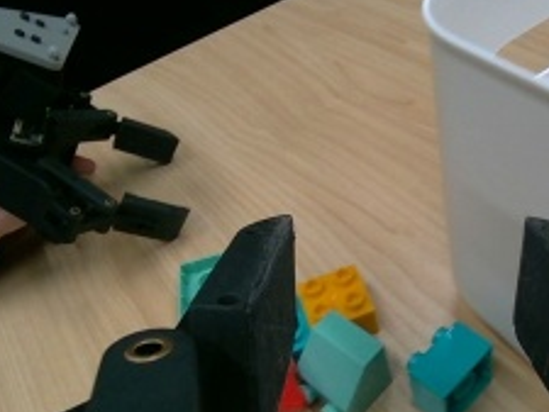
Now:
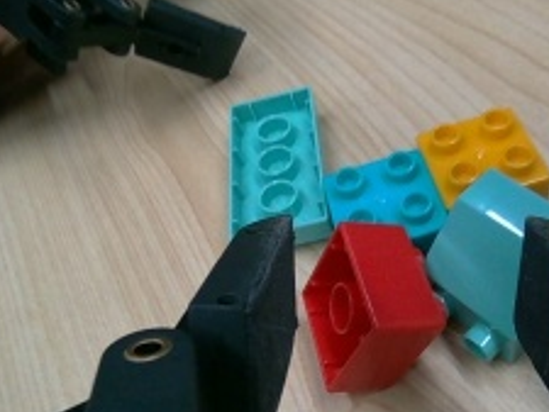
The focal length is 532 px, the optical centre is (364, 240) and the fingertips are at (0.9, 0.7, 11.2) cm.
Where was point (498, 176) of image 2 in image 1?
[335, 315]
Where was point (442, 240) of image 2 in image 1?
[306, 352]
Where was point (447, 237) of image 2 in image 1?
[308, 351]
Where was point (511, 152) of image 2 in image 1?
[350, 295]
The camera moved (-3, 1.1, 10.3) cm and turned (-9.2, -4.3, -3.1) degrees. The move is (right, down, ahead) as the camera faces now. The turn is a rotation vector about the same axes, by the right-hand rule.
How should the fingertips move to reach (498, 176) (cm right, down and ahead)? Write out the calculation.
Match in image 1: (335, 315)
Lens distortion: small
Without the rotation = (335, 315) rotated by (9.2, 4.3, 3.1) degrees = (373, 228)
Shift in x = 373 - 498 = -125 px
Pixels from centre = 373 - 364 = 9 px
Depth = (focal length * move right - pixels from centre * move ahead) / shift = (532 * (-3) - 9 * 10.3) / (-125) = (-1596 - 92.7) / (-125) = -1688.7 / (-125) = 13.5 cm
Right of the camera = (x - centre x) * depth / focal length = (498 - 364) * 13.5 / 532 = 3.4 cm
Down from the camera = (y - centre y) * depth / focal length = (176 - 240) * 13.5 / 532 = -1.6 cm
Offset = (right, down, depth) - fingertips = (3.4, -1.6, 13.5) - (0.9, 0.7, 11.2) = (2.5, -2.3, 2.3) cm
Between the fingers? no
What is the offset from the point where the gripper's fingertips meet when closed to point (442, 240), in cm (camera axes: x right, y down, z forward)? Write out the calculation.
Match in image 1: (306, 352)
Lens distortion: small
Without the rotation = (306, 352) rotated by (9.2, 4.3, 3.1) degrees = (343, 262)
Shift in x = 343 - 442 = -99 px
Pixels from centre = 343 - 364 = -21 px
Depth = (focal length * move right - pixels from centre * move ahead) / shift = (532 * (-3) - (-21) * 10.3) / (-99) = (-1596 - (-216.3)) / (-99) = -1379.7 / (-99) = 13.9 cm
Right of the camera = (x - centre x) * depth / focal length = (442 - 364) * 13.9 / 532 = 2.0 cm
Down from the camera = (y - centre y) * depth / focal length = (240 - 240) * 13.9 / 532 = 0.0 cm
Offset = (right, down, depth) - fingertips = (2.0, 0.0, 13.9) - (0.9, 0.7, 11.2) = (1.1, -0.7, 2.7) cm
Between the fingers? no
